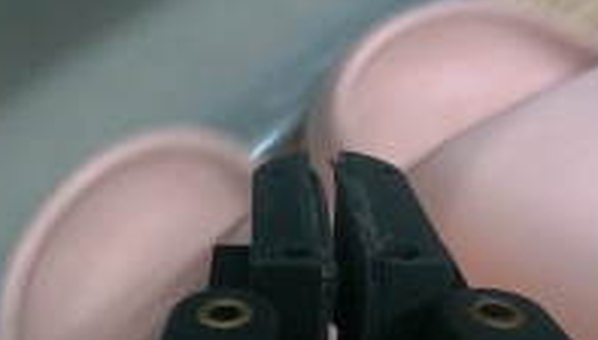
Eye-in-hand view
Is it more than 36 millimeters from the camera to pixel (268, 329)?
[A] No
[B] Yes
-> [B] Yes
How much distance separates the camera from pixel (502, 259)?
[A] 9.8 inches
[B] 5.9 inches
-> [B] 5.9 inches
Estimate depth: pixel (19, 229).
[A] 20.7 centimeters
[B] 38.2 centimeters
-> [A] 20.7 centimeters
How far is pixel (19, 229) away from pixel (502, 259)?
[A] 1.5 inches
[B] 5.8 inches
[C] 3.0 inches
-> [B] 5.8 inches
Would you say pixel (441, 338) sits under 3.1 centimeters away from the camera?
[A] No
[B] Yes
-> [A] No
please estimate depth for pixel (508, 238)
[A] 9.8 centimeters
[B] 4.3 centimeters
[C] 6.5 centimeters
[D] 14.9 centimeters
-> [D] 14.9 centimeters
